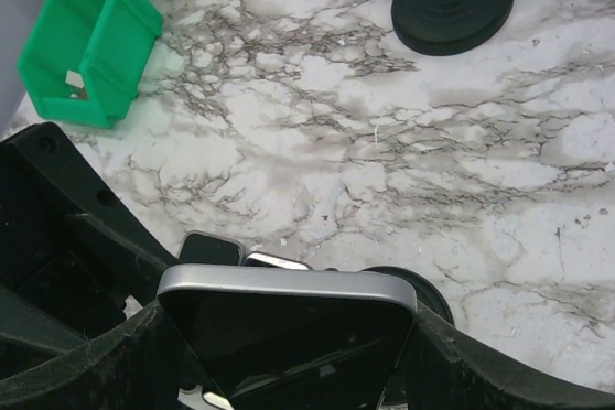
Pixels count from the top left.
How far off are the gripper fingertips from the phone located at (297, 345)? approx. 1.6 centimeters
